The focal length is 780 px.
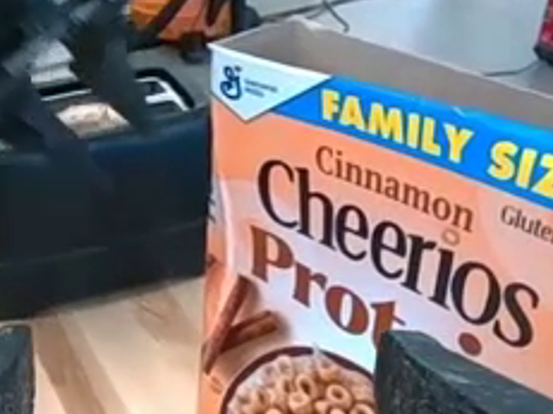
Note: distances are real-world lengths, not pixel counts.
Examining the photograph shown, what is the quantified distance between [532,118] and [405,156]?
0.049 m

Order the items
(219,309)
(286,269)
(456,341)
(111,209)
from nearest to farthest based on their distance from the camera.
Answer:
(456,341)
(286,269)
(219,309)
(111,209)

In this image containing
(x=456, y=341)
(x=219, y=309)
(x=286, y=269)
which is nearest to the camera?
(x=456, y=341)

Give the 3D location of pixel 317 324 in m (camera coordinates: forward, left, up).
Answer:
(0.425, -0.020, -0.063)

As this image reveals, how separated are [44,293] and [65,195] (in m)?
0.099

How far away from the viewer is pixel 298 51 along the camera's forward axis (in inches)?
14.94

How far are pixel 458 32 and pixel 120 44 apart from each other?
3.152 meters

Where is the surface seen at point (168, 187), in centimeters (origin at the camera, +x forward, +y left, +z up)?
(64.5, 9.2, 1.6)

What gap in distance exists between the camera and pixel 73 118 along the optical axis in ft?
2.077

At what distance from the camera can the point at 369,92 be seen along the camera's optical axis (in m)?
0.331

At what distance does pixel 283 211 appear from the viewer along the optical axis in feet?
1.328

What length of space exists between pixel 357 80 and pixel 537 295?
11.1cm

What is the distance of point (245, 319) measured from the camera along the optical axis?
0.461 m

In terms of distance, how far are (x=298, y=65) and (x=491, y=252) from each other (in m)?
0.124

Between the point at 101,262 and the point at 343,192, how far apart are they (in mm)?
341

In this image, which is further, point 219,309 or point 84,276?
point 84,276

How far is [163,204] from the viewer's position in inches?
25.62

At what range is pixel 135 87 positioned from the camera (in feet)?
1.640

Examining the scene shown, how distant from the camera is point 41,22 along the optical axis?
1.380 feet

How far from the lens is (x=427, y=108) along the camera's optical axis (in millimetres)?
319

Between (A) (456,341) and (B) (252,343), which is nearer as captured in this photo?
(A) (456,341)

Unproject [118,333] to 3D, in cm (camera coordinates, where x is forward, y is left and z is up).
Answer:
(65.4, 13.7, -10.9)
